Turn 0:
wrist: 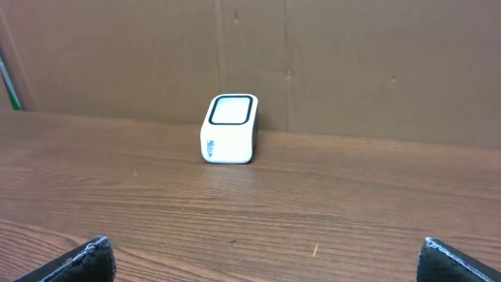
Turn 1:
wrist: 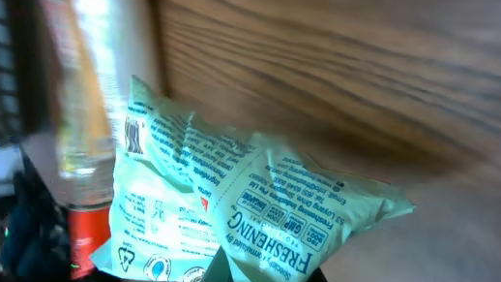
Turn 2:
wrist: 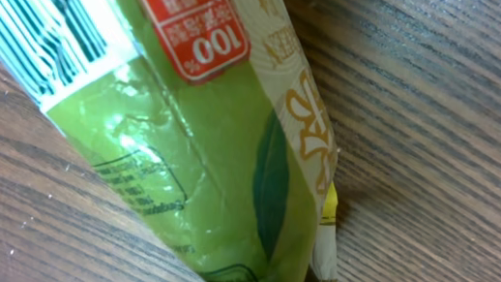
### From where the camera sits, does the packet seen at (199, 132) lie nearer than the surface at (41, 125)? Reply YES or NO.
YES

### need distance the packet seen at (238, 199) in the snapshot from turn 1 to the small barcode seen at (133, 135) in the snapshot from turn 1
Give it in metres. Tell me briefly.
Close to 0.05 m.

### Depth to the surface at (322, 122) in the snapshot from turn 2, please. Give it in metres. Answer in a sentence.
The camera is 0.08 m from the surface at (322, 122) in the snapshot from turn 2.

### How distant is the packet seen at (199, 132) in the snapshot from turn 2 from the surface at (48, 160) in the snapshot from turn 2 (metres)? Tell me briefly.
About 0.11 m, straight-line.

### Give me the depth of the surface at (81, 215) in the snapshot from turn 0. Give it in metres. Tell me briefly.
0.44 m, roughly.

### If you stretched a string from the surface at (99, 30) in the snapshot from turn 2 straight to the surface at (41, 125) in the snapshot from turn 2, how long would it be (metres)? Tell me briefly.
Somewhere around 0.10 m.

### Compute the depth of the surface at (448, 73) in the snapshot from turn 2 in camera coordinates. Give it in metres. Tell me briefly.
About 0.09 m from the camera.

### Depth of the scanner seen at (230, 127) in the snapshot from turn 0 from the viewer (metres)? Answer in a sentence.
Its depth is about 0.53 m.

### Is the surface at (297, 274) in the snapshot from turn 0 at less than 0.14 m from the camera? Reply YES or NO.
NO

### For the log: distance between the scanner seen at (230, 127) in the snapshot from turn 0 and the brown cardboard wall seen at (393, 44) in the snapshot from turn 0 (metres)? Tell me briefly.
Approximately 0.32 m.

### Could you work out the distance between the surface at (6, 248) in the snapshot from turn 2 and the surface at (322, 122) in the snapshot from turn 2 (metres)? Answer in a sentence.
They're about 0.17 m apart.

